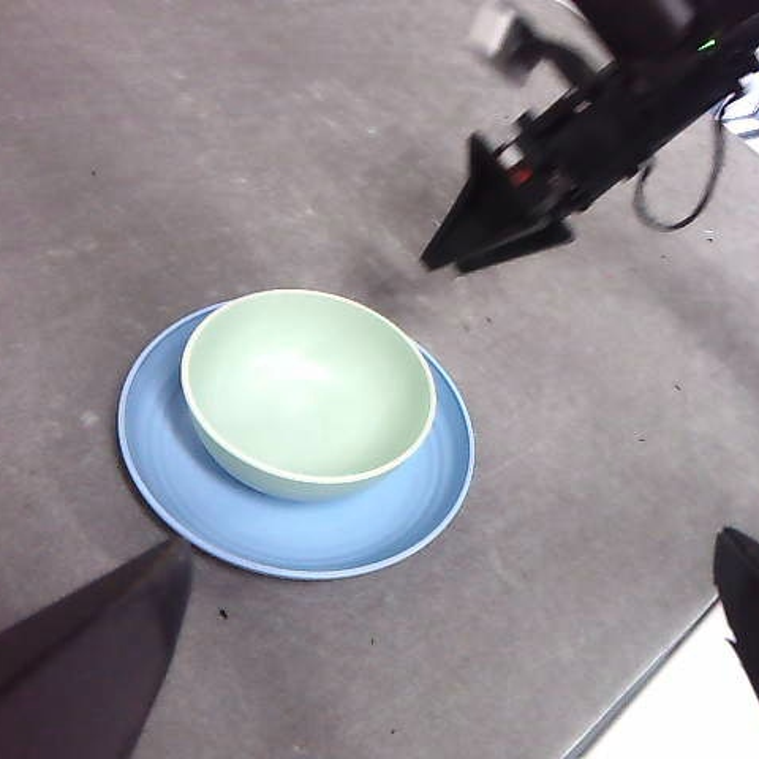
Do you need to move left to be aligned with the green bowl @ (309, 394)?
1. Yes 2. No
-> 1
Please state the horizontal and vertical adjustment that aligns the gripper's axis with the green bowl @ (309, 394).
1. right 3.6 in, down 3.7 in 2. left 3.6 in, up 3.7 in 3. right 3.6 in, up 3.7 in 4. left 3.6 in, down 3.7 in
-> 4
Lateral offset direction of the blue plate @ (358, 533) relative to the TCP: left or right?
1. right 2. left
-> 2
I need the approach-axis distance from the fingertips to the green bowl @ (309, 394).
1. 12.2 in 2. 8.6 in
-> 1
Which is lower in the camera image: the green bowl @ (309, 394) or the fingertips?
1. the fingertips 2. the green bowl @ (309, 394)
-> 1
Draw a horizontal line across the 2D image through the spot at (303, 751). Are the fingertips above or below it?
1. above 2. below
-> 1
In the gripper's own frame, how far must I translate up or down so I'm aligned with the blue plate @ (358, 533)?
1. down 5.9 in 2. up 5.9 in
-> 1
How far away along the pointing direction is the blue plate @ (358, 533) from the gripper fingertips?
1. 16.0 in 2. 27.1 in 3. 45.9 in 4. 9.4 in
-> 4
